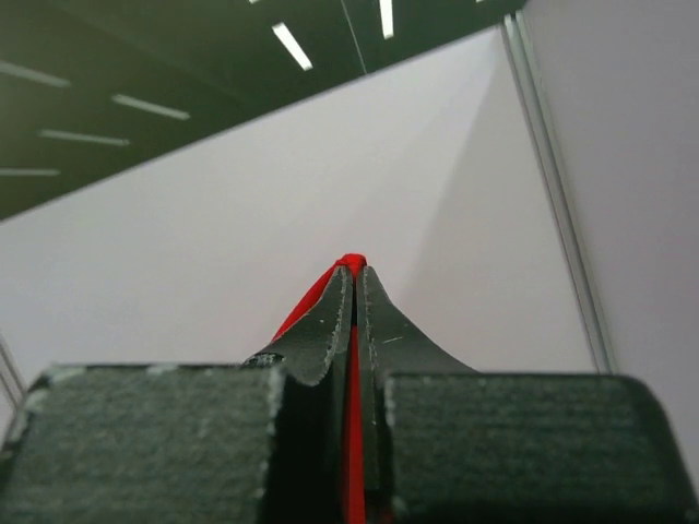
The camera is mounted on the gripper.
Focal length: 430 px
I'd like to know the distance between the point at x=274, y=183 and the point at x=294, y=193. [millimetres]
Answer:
39
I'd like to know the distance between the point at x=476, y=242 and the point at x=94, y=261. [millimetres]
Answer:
732
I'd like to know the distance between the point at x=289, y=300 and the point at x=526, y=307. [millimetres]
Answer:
454
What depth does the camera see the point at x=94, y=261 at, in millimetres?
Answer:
781
